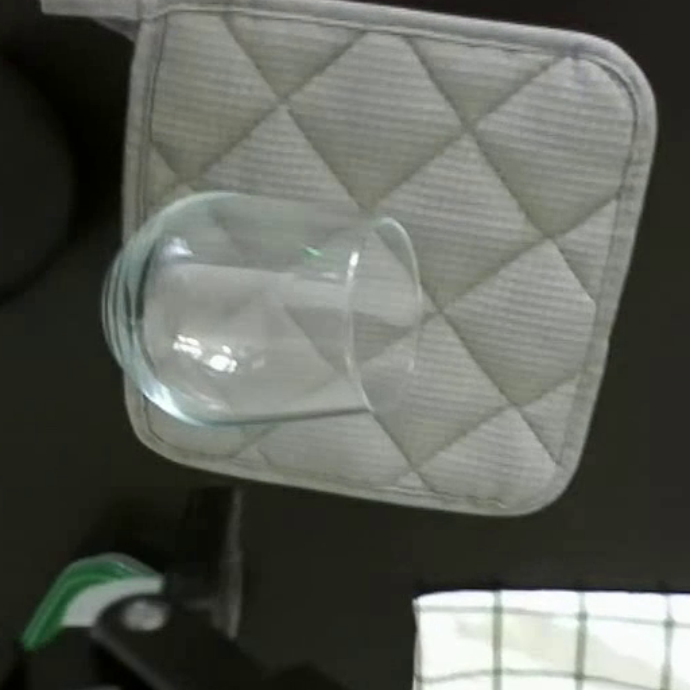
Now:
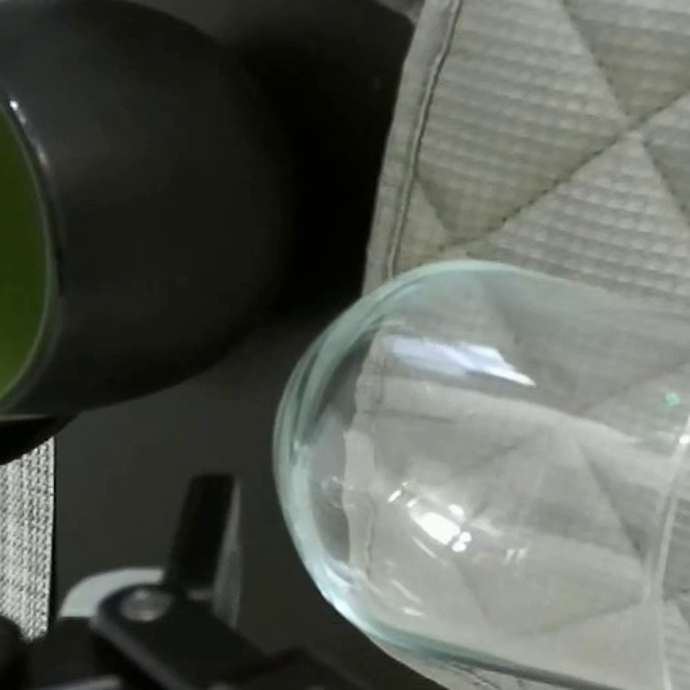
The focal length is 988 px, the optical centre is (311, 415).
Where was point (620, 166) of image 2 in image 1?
[277, 126]
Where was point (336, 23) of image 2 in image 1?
[75, 41]
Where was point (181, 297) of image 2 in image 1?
[30, 238]
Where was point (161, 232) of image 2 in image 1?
[17, 198]
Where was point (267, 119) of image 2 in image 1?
[48, 112]
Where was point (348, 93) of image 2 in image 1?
[91, 88]
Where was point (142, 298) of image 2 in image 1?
[13, 242]
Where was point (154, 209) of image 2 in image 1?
[12, 184]
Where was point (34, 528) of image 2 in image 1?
out of view
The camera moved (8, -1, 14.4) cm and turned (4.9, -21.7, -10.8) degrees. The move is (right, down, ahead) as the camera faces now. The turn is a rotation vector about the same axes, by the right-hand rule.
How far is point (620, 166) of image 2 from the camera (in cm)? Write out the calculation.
In image 1: (277, 126)
Lens distortion: small
Corrected for the turn = (277, 126) rotated by (-4.9, 21.7, 10.8) degrees = (711, 234)
Shift in x = 711 - 620 = 91 px
Pixels from centre = 711 - 311 = 400 px
Depth = (focal length × move right - pixels from centre × move ahead) / shift = (988 × 8 - 400 × 14.4) / 91 = (7904 - 5760) / 91 = 2144 / 91 = 23.6 cm
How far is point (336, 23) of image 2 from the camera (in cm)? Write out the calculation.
In image 1: (75, 41)
Lens distortion: small
Corrected for the turn = (75, 41) rotated by (-4.9, 21.7, 10.8) degrees = (518, 135)
Shift in x = 518 - 336 = 182 px
Pixels from centre = 518 - 311 = 207 px
Depth = (focal length × move right - pixels from centre × move ahead) / shift = (988 × 8 - 207 × 14.4) / 182 = (7904 - 2980.8) / 182 = 4923.2 / 182 = 27.1 cm
